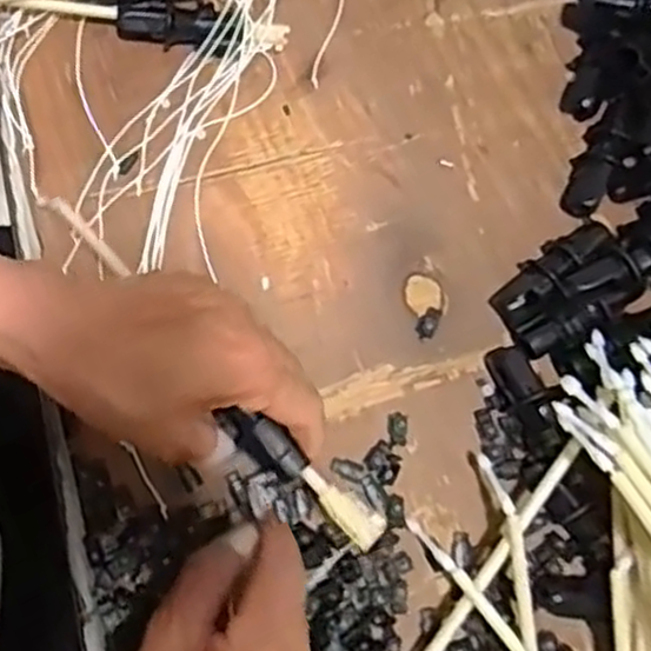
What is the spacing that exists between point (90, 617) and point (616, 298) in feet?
0.966

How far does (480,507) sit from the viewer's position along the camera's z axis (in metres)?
0.447

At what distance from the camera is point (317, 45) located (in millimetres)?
451

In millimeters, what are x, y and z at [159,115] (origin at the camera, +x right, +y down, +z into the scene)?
(-87, -110, 429)

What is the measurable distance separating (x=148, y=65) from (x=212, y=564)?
25.1 cm

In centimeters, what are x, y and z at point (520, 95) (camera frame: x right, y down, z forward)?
(10.3, -12.5, 47.1)

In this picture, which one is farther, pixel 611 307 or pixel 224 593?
pixel 611 307

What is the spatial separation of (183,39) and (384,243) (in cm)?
15.0

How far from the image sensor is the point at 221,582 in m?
0.337

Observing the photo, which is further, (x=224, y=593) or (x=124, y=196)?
(x=124, y=196)

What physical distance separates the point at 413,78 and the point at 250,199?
4.44 inches

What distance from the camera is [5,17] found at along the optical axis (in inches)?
16.11

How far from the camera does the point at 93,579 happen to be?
40.2 cm

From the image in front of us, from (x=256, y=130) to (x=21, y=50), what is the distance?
131 millimetres

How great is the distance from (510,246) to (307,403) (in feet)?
0.552

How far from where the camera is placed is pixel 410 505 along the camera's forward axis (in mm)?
439

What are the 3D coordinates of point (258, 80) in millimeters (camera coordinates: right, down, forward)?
(-36, -130, 439)

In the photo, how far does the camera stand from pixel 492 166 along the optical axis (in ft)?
1.527

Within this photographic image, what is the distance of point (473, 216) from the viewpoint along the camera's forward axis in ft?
1.514

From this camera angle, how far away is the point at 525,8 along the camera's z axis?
47.5 centimetres
